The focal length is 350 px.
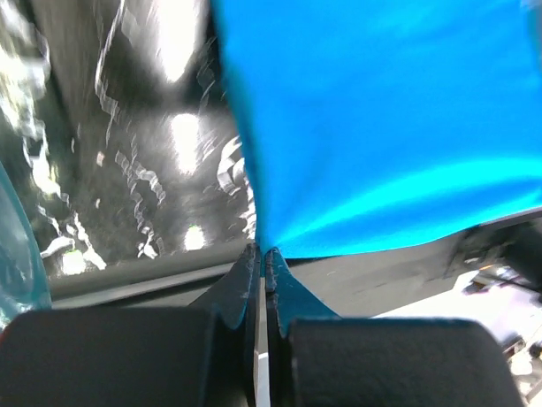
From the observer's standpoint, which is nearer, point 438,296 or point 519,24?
point 519,24

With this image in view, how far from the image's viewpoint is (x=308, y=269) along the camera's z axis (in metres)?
0.318

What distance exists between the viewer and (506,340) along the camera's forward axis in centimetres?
70.9

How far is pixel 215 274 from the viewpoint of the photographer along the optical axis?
0.279 metres

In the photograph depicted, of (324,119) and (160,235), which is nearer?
(324,119)

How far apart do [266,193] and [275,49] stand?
0.249 feet

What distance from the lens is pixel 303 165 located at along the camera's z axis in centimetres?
17.7

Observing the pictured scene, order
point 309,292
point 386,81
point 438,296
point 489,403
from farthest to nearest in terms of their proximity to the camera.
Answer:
point 438,296
point 386,81
point 309,292
point 489,403

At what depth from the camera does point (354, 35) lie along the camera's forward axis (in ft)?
0.626

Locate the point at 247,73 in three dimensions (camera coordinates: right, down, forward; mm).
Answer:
(-12, -65, 174)

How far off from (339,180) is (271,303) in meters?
0.117

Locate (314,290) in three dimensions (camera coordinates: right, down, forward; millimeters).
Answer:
(43, 86, 338)

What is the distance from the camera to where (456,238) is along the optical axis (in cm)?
39.0

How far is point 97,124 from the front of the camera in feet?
0.598

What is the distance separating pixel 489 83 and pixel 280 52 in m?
0.140

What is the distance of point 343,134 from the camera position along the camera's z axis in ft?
0.638

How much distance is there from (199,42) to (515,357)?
955mm

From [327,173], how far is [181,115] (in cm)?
8.9

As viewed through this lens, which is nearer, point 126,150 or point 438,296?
point 126,150

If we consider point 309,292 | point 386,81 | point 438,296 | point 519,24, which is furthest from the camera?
point 438,296

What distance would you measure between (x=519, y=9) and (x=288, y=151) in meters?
0.188

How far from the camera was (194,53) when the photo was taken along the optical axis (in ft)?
0.598

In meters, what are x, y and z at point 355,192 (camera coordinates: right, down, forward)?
(0.047, -0.006, 0.192)
